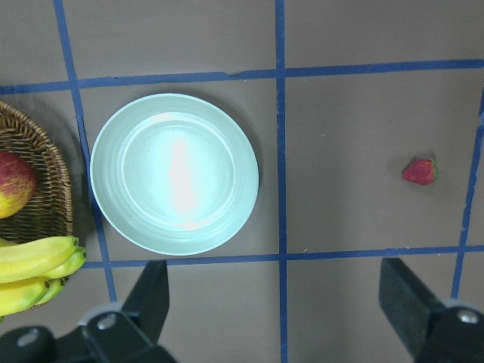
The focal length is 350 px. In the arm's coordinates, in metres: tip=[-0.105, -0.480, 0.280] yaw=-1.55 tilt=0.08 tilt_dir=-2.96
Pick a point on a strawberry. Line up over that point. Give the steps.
Strawberry: pixel (422, 172)
Going straight down, the gripper lands at: (259, 147)
Gap right in the image: about 0.189 m
Gap up in the image: about -0.028 m
Image right, in the arm's axes = (cos(yaw), sin(yaw)) = (cos(-1.55), sin(-1.55)) = (0.021, -1.000)
Image up, in the arm's axes = (-sin(yaw), cos(yaw)) = (1.000, 0.021)
Move = gap right * image right + gap up * image up = 0.189 * (0.021, -1.000) + (-0.028) * (1.000, 0.021) = (-0.024, -0.190) m
Target = tip + move = (-0.105, -0.480) + (-0.024, -0.190) = (-0.129, -0.670) m
Length of the move = sqrt((-0.024)^2 + (-0.190)^2) = 0.192 m
Lined up to begin with (within 0.02 m)? 0.192 >= 0.02, so no
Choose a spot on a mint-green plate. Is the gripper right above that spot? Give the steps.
Mint-green plate: pixel (175, 174)
Going straight down, the gripper lands at: (259, 147)
Gap right in the image: about -0.102 m
Gap up in the image: about -0.030 m
Image right, in the arm's axes = (cos(yaw), sin(yaw)) = (cos(-1.55), sin(-1.55)) = (0.021, -1.000)
Image up, in the arm's axes = (-sin(yaw), cos(yaw)) = (1.000, 0.021)
Move = gap right * image right + gap up * image up = -0.102 * (0.021, -1.000) + (-0.030) * (1.000, 0.021) = (-0.032, 0.101) m
Target = tip + move = (-0.105, -0.480) + (-0.032, 0.101) = (-0.137, -0.379) m
Length of the move = sqrt((-0.032)^2 + 0.101^2) = 0.106 m
Lined up (within 0.02 m)? 0.106 >= 0.02, so no
